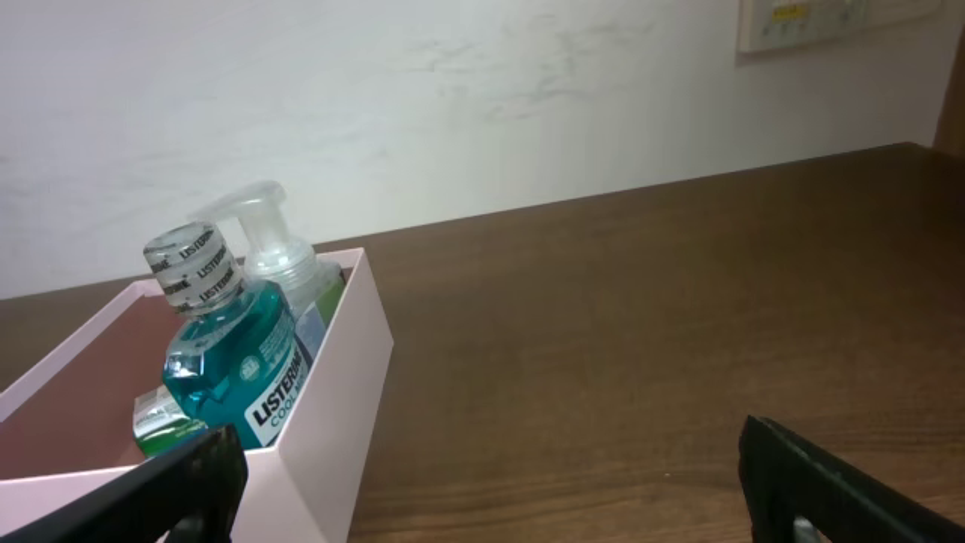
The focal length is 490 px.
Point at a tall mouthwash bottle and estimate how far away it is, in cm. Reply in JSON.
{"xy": [235, 364], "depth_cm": 22.1}
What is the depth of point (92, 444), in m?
0.332
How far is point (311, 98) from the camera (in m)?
0.557
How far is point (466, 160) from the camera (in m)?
0.601
